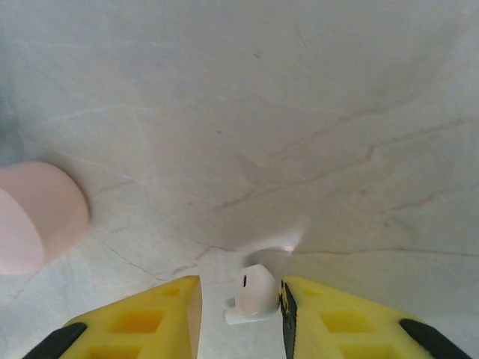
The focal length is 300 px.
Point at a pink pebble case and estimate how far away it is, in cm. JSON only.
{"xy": [34, 217], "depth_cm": 9.7}
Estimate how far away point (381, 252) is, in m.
0.08
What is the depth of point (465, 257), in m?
0.07
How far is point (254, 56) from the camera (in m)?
0.07
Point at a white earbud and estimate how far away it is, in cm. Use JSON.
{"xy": [256, 292], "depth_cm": 9.6}
